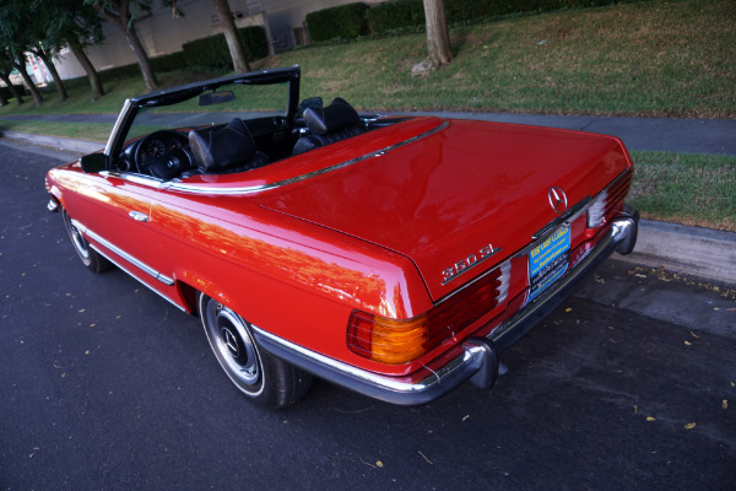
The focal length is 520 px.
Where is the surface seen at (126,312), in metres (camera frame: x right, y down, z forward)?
(-1.97, 0.55, 4.21)

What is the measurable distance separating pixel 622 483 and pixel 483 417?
25.9 inches

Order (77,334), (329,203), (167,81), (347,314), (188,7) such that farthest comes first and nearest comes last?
(188,7)
(167,81)
(77,334)
(329,203)
(347,314)

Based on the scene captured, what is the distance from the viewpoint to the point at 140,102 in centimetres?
310

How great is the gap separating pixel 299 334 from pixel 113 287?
3245 millimetres

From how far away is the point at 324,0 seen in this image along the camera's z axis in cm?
1903

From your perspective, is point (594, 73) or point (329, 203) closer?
point (329, 203)

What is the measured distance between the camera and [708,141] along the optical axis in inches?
204

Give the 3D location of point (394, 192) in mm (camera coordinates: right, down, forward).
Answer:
(120, -244, 2352)

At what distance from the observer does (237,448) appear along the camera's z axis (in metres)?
2.63

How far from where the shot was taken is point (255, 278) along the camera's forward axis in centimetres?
228

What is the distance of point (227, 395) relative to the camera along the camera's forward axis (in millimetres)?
3045

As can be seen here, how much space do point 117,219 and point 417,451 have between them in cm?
251

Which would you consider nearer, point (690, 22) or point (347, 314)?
point (347, 314)

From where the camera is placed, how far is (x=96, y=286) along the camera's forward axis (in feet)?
15.7

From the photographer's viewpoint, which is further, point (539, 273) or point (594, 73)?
point (594, 73)

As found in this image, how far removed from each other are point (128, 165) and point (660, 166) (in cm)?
446

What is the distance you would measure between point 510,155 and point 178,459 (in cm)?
230

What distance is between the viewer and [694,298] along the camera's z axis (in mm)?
3193

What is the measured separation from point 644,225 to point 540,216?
200cm

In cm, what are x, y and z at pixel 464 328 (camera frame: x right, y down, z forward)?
(39, 34, 210)

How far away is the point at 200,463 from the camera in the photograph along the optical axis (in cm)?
257

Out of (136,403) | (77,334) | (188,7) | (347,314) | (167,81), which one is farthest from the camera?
(188,7)
